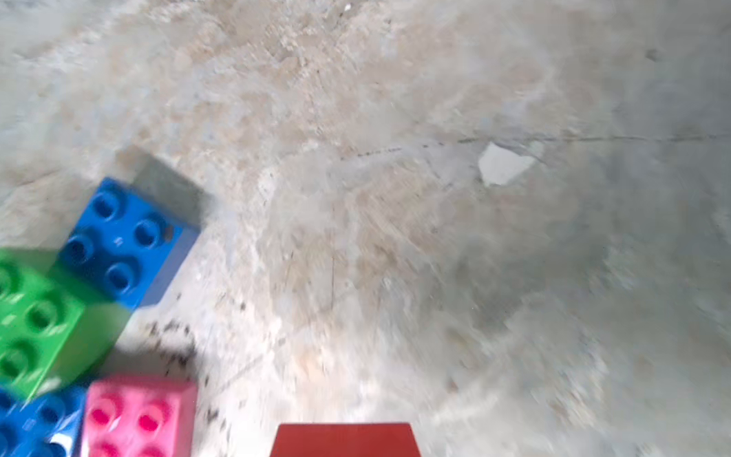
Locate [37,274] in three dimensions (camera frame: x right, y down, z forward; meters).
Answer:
(-0.095, 0.013, 0.127)

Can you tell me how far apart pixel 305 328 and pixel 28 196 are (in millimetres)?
112

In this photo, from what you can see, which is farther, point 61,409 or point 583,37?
point 583,37

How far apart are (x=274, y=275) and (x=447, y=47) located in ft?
0.336

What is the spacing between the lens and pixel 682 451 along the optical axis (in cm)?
17.7

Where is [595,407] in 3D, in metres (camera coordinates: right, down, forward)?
(0.085, 0.063, 0.175)

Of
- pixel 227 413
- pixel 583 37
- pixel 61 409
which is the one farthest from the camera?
pixel 583 37

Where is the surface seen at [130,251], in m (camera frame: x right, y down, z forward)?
(-0.078, 0.007, 0.148)

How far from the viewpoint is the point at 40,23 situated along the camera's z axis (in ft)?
0.554

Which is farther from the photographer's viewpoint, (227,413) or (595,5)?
(595,5)

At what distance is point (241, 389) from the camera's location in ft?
0.546

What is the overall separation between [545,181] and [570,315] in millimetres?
48

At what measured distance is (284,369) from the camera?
16.8 cm

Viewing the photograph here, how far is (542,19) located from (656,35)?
0.142ft

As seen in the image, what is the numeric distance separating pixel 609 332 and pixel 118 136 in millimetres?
195

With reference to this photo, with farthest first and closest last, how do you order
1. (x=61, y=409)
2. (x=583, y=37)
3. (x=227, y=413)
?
1. (x=583, y=37)
2. (x=227, y=413)
3. (x=61, y=409)

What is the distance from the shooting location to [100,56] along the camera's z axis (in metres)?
0.170

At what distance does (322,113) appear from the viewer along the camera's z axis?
0.575 feet

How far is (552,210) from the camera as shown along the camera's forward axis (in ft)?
0.590

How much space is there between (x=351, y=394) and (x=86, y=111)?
138 millimetres

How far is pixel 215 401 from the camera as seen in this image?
16.6 centimetres

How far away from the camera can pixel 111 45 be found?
170 millimetres
